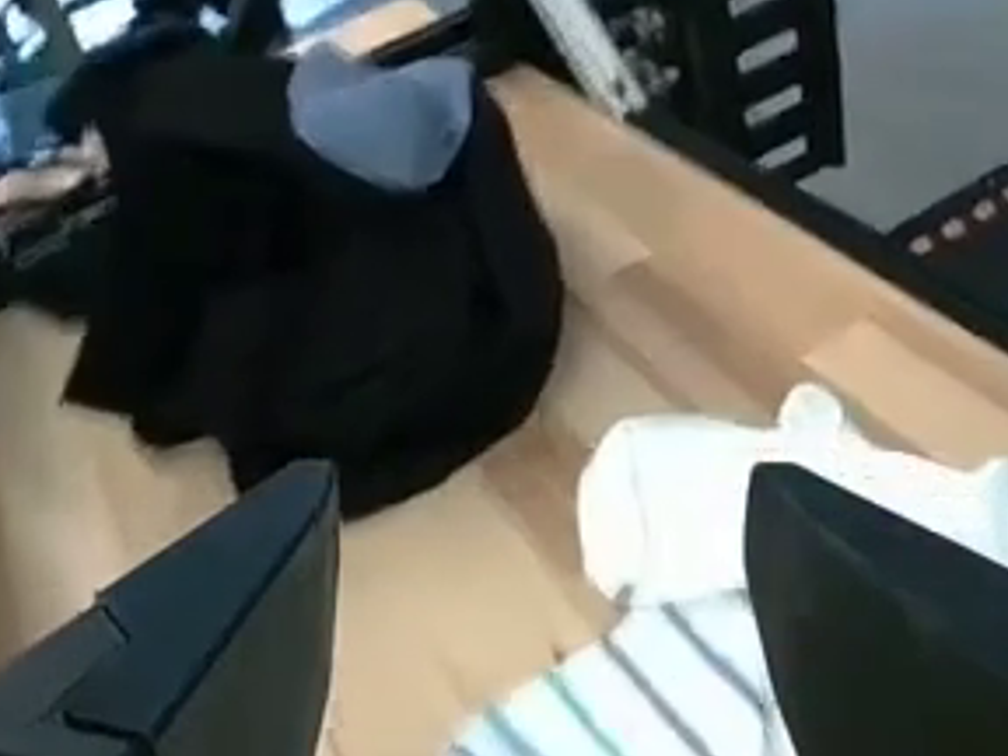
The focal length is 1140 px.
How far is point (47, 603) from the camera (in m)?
0.445
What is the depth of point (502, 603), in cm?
38.4
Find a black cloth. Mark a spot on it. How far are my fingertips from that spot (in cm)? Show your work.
Where the fingertips would meet: pixel (543, 504), depth ≈ 11.0 cm
Black cloth: pixel (323, 327), depth ≈ 42.9 cm
Ahead = object depth - fingertip depth = 42.9 - 11.0 = 31.9 cm
Right of the fingertips ≈ -5.3 cm
Down from the fingertips ≈ -1.1 cm
Straight-line distance = √(ahead² + right² + down²) = √(31.9² + (-5.3)² + (-1.1)²) = 32.4 cm
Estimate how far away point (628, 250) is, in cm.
52.1
